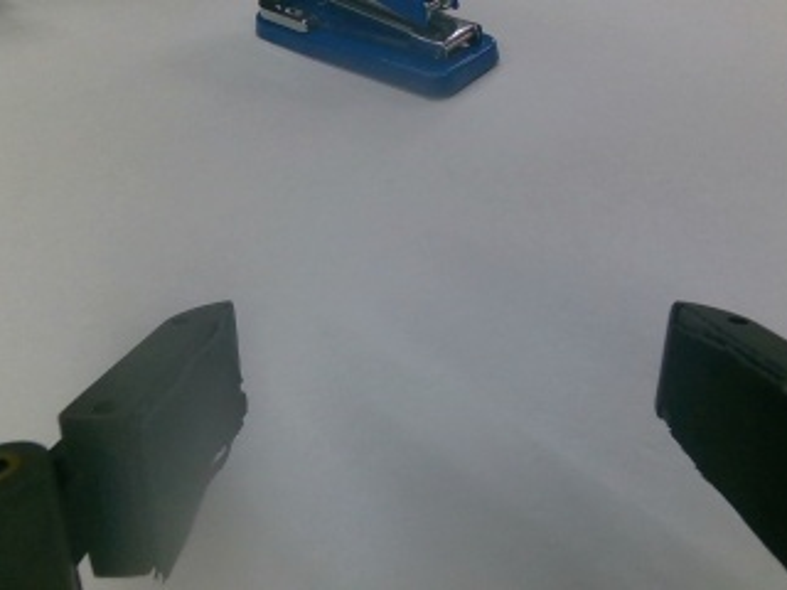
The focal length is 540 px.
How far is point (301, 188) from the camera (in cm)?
20.6
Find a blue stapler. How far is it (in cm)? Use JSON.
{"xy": [394, 40], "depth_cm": 24.5}
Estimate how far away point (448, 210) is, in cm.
19.3
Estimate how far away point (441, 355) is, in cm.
15.4
